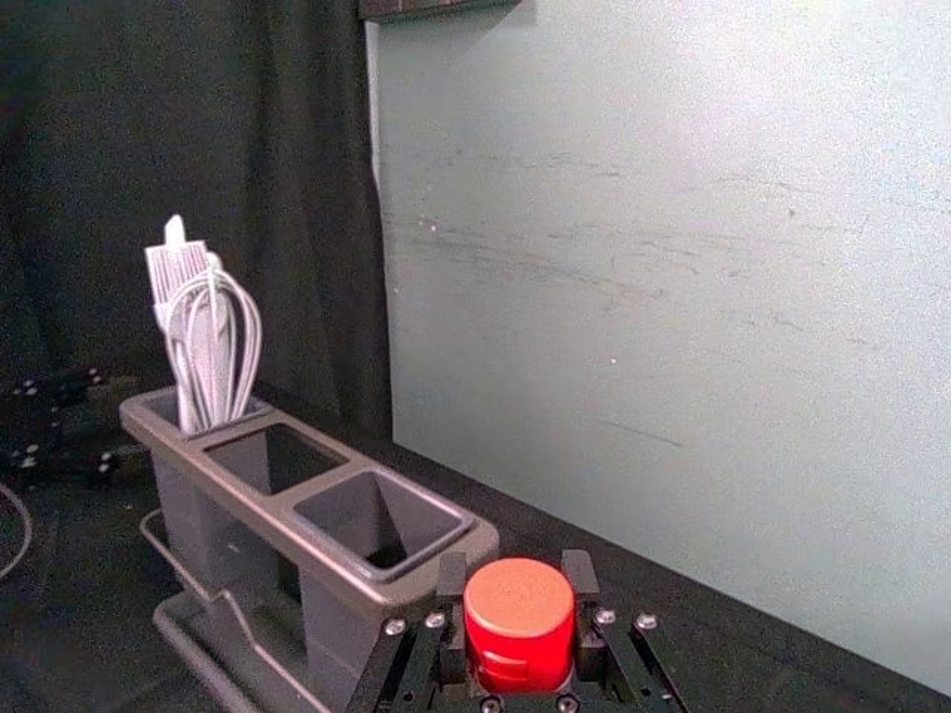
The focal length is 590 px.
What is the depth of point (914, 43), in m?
0.50
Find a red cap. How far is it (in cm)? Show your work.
Location: (519, 621)
Edges: (464, 625), (575, 625)
Size in pixels = 575 − 464 = 111 px
Actual size ≈ 2.5 cm
Distance from the camera = focal length × actual size ÷ size in pixels = 590 × 2.5 ÷ 111 = 13.3 cm
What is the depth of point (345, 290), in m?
0.97
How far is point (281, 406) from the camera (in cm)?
69.9
